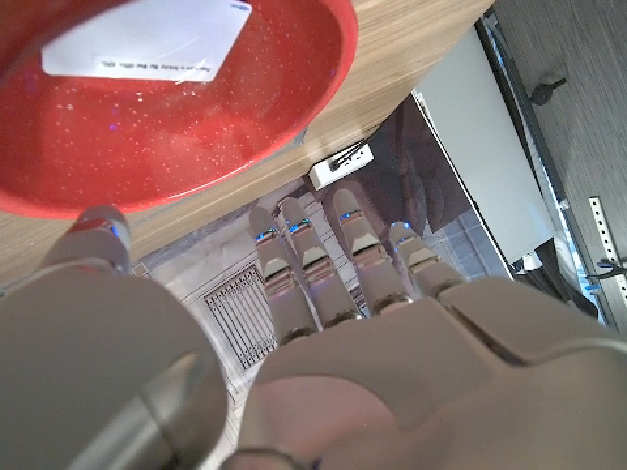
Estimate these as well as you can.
So how far away from us is pixel (331,170) in this picture?
0.667 m
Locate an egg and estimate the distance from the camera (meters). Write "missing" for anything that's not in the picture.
missing
Give a pixel on the red bowl, and its distance along the optical axis in meters. Write "missing" for anything that's not in the picture.
(48,131), 0.138 m
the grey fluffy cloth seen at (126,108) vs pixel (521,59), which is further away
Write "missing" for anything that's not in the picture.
missing
Please identify which of pixel (359,201) and the card seen at (145,51) is nearest the camera. Write "missing" for anything that's not in the picture.
the card seen at (145,51)
depth from camera for pixel (234,158)
0.215 m
